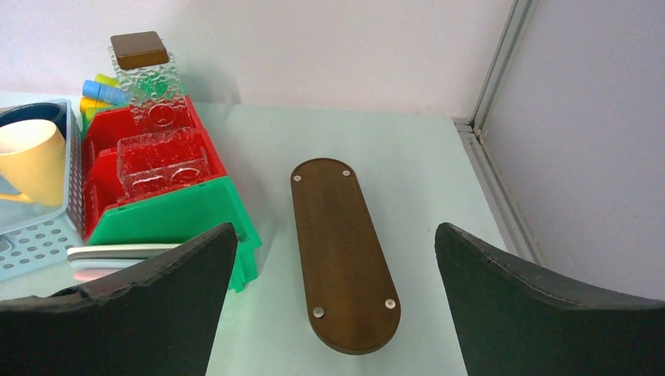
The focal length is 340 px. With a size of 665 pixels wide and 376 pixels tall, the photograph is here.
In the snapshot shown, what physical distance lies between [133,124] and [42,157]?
150mm

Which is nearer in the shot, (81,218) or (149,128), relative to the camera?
(81,218)

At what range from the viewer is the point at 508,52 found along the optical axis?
63.2 centimetres

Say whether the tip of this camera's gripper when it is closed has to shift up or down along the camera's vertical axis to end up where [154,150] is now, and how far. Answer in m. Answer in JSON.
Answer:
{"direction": "up", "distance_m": 0.073}

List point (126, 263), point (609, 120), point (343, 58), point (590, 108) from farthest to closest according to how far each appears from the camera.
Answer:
1. point (343, 58)
2. point (590, 108)
3. point (609, 120)
4. point (126, 263)

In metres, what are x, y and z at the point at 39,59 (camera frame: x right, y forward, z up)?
(-0.609, 0.689, 0.270)

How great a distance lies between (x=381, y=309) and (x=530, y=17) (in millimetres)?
557

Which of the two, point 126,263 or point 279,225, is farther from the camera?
point 279,225

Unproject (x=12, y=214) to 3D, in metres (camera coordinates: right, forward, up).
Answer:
(-0.439, 0.456, -0.033)

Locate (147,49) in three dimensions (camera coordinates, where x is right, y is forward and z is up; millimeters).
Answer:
(-252, 450, 189)

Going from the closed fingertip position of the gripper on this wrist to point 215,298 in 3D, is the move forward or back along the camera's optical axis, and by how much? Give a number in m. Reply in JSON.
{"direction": "back", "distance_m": 0.025}

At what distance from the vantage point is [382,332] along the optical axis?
13.97 inches

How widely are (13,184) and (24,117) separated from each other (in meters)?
0.15

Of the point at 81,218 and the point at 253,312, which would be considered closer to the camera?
the point at 253,312

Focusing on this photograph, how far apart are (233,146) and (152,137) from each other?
150 millimetres

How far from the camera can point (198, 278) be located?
0.359ft

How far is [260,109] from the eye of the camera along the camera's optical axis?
706mm

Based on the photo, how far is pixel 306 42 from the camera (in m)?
0.66

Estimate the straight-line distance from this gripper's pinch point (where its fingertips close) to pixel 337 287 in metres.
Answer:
0.26

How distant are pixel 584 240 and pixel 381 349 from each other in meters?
0.30

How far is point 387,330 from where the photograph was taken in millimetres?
356

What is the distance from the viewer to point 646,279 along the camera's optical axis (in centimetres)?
34.2

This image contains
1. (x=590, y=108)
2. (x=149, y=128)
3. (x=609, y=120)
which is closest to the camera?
(x=609, y=120)

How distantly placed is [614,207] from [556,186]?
10.7 cm

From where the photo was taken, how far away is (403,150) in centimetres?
61.8

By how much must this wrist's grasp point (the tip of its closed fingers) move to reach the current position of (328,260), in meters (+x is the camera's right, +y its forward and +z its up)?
(-0.008, 0.267, -0.070)

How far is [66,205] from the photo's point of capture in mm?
380
